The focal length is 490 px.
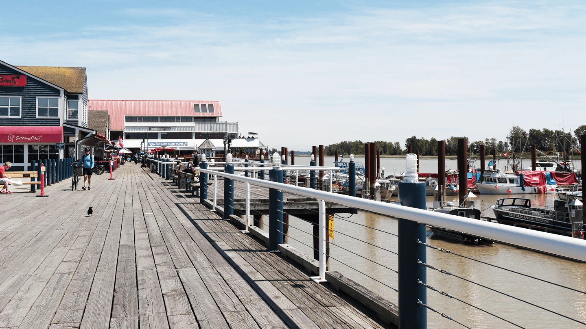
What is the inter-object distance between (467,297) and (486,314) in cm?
158

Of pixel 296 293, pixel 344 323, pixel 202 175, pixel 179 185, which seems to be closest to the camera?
pixel 344 323

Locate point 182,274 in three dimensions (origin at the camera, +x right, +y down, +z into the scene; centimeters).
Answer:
(-115, 115, 511)

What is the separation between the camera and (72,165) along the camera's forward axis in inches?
864

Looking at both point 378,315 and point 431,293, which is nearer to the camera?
point 378,315

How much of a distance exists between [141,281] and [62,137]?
89.9ft

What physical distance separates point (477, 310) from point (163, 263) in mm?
10201

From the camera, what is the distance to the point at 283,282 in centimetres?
475

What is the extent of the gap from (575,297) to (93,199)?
1476 cm

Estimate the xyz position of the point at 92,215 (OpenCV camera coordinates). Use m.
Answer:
(-4.19, 1.08, 10.30)

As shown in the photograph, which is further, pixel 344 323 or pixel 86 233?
pixel 86 233

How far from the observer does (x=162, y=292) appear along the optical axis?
14.6ft

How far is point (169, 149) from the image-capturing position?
57.4 metres

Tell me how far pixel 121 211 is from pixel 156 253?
210 inches

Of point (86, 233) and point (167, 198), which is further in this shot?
point (167, 198)

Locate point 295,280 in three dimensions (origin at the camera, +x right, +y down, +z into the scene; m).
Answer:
(0.02, 1.13, 4.82)

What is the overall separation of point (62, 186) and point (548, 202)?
128ft

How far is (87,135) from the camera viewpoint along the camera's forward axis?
3281 centimetres

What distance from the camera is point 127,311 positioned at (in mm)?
3918

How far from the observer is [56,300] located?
13.8 feet

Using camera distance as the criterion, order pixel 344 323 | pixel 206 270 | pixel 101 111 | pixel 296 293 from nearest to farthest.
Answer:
pixel 344 323 < pixel 296 293 < pixel 206 270 < pixel 101 111

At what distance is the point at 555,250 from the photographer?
6.36 ft

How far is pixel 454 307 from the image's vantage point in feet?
43.6
